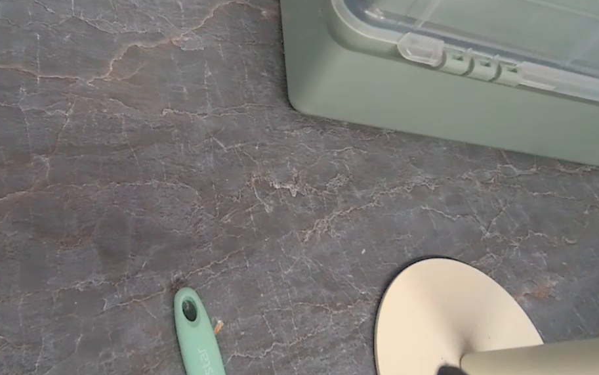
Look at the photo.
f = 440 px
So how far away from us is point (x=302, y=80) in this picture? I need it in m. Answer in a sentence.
The z-distance from the camera to point (x=302, y=80) is 0.328 metres.

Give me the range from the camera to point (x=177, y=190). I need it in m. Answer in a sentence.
Relative to the camera, point (x=177, y=190) sits at a depth of 0.290 metres.

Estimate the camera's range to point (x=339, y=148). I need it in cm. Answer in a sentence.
From the viewpoint of this photo, point (x=339, y=148) is 36.6 centimetres away.

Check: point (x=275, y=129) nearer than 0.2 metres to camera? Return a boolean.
false

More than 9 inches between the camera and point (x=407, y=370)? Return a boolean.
true

